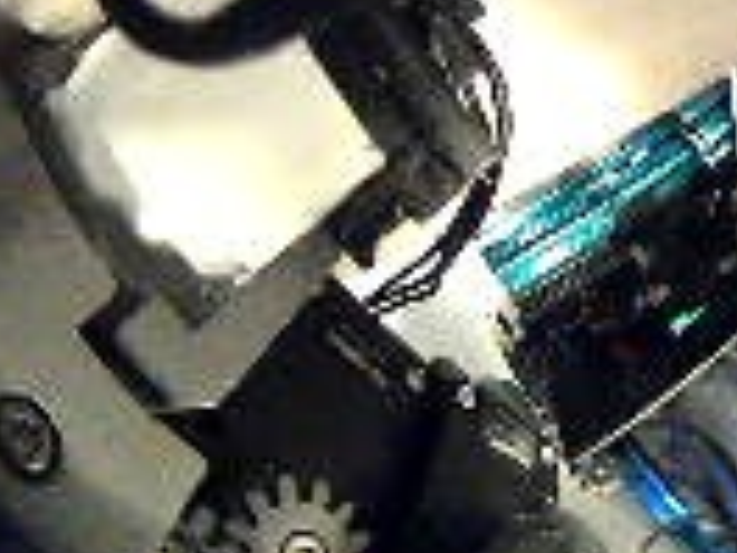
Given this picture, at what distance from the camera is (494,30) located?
0.188m

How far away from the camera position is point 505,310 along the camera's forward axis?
16.47 inches

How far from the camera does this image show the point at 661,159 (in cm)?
34.5

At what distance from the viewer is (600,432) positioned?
1.157 ft

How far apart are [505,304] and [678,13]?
30.5 centimetres

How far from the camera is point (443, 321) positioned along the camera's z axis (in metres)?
0.344

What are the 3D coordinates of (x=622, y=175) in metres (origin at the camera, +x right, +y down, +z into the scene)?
(0.240, -0.086, 0.353)

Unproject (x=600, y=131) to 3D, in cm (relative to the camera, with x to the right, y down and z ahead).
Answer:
(14.3, -8.7, 23.0)

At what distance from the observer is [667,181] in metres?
0.361

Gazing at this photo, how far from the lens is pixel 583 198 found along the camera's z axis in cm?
36.4

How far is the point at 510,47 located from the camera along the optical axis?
19.4 cm

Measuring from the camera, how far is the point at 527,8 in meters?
0.180

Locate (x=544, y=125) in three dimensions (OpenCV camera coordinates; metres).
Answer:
(0.100, -0.086, 0.224)

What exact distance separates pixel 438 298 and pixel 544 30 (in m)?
0.230
